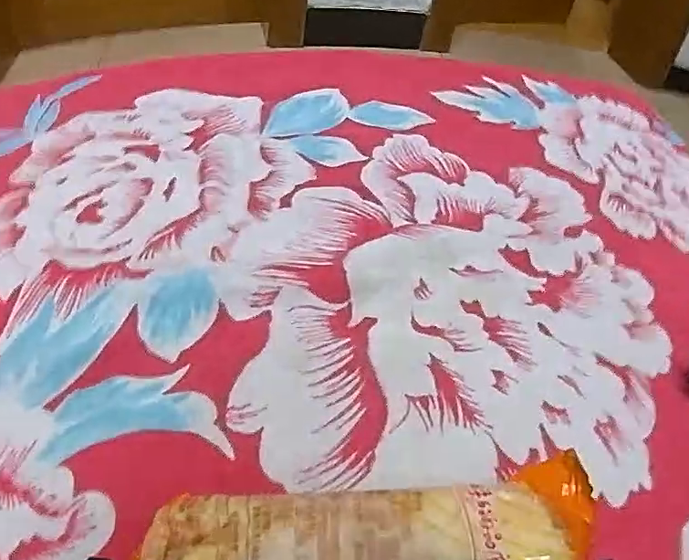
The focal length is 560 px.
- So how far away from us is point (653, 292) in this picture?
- 7.6 in
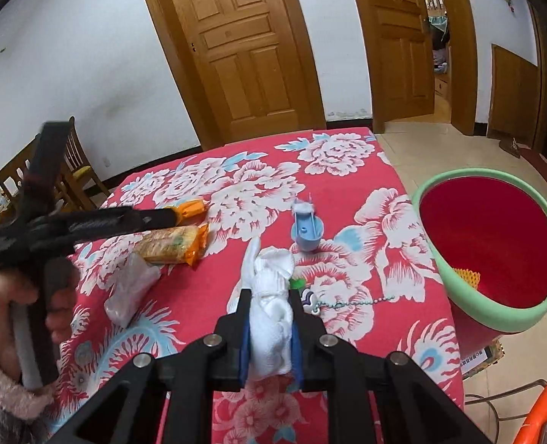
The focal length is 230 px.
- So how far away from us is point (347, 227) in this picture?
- 8.2 in
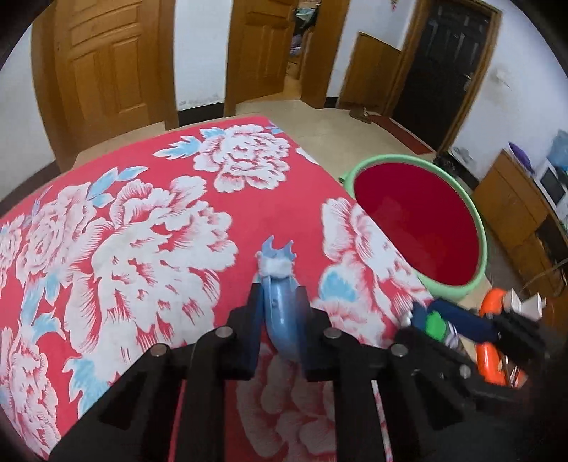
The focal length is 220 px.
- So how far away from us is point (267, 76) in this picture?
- 66.2 in
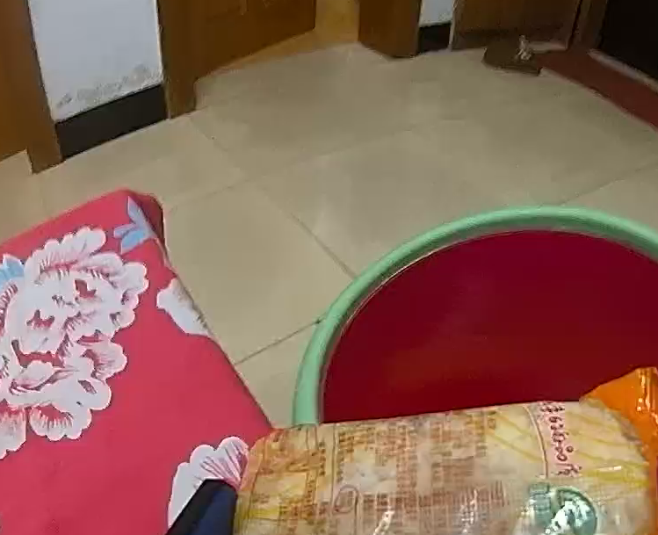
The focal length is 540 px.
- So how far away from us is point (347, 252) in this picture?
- 44.2 in
